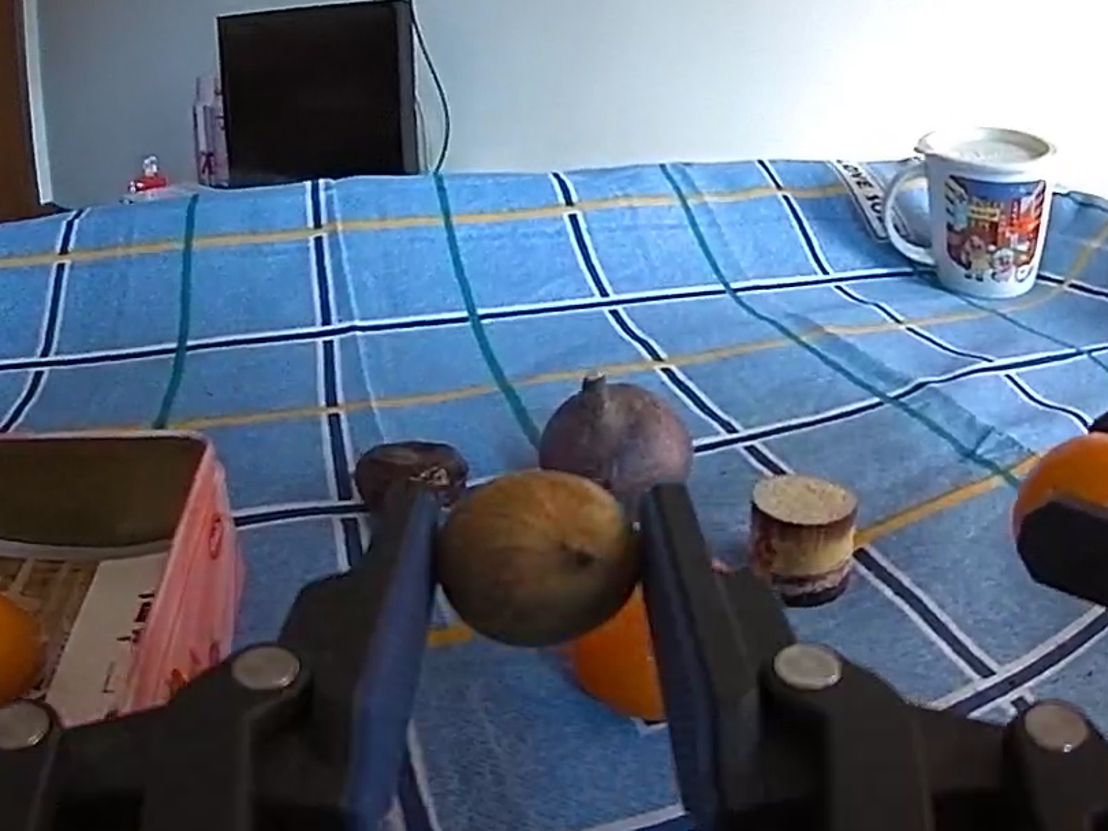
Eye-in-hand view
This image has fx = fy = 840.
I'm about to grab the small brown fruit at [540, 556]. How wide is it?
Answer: 3 cm
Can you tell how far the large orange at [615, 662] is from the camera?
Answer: 18 cm
